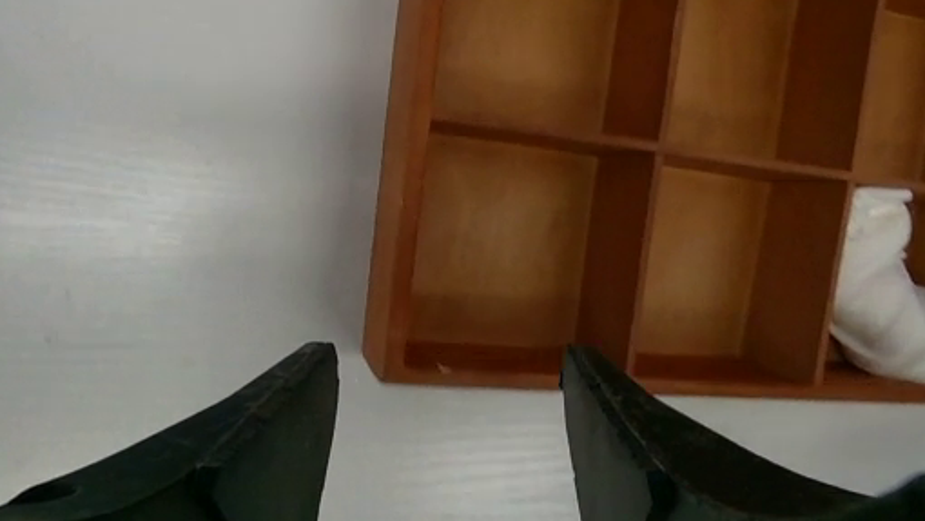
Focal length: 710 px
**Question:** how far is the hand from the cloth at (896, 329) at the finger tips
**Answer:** 225 mm

